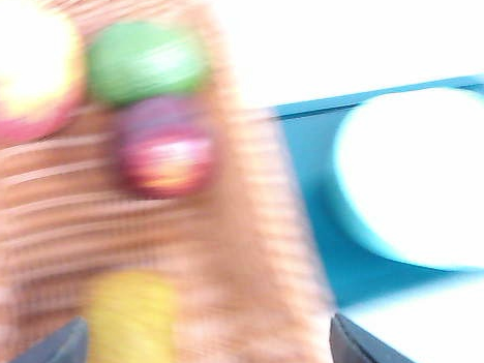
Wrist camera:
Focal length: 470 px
What is the true length of the green fruit at pixel (146, 63), not its size in pixels? Answer in metres. Digits only.
Answer:
0.070
I'm trying to tell which is farther from the camera, the golden fruit or the green fruit at pixel (146, 63).
Answer:
green fruit
Tell me if the green fruit at pixel (146, 63) would slide into a 0.03 meters opening without touching the sides. (Y/N)
Answer:
N
distance from camera to the red-and-yellow apple? Answer in metres. Digits only.
Answer:
0.249
